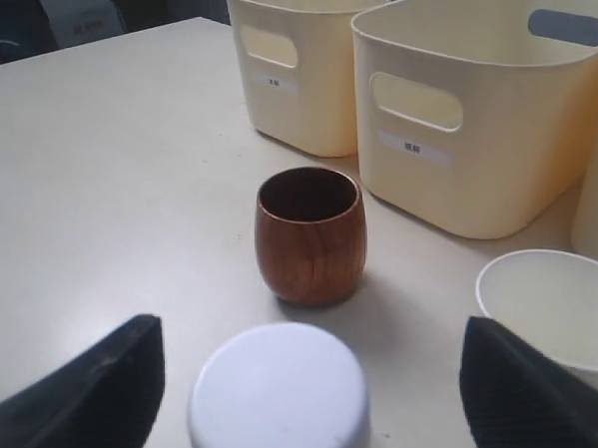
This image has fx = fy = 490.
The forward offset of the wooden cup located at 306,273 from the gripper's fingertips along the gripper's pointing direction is 6.7 in.
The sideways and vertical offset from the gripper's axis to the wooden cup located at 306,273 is 0.2 in left and 2.6 in down.
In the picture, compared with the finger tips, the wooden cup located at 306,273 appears higher.
